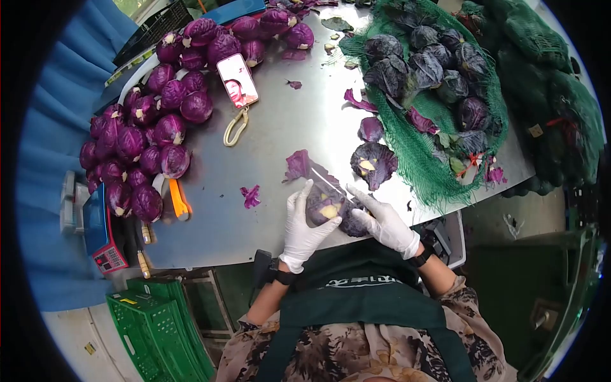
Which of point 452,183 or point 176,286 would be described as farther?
point 176,286

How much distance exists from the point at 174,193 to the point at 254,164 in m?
0.250

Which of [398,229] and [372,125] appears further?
[372,125]

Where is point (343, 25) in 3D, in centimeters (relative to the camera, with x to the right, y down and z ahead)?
(10.4, -61.4, 51.6)

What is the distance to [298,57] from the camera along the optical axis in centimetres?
50.7

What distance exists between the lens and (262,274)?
32.0cm

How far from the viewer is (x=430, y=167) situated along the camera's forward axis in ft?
1.360

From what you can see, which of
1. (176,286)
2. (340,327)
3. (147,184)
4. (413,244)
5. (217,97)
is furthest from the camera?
(176,286)

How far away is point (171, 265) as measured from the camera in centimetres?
42.5

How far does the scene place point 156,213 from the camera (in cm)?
39.3

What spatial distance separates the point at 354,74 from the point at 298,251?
19.69 inches

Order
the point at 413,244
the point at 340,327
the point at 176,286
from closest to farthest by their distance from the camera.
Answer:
the point at 340,327 < the point at 413,244 < the point at 176,286

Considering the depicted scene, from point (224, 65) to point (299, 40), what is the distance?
0.234 meters

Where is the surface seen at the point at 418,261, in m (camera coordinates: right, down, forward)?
(0.191, 0.128, 0.306)

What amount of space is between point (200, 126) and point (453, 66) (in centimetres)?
81.2

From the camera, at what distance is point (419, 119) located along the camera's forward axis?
0.453 meters

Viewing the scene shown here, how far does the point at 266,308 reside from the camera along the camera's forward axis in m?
0.316

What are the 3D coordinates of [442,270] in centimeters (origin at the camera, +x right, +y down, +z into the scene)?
(24.4, 14.8, 29.2)

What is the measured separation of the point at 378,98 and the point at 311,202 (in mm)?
319

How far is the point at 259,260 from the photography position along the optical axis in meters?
0.328

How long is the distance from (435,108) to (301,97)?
0.391m

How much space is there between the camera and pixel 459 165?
424 mm

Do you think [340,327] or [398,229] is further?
[398,229]
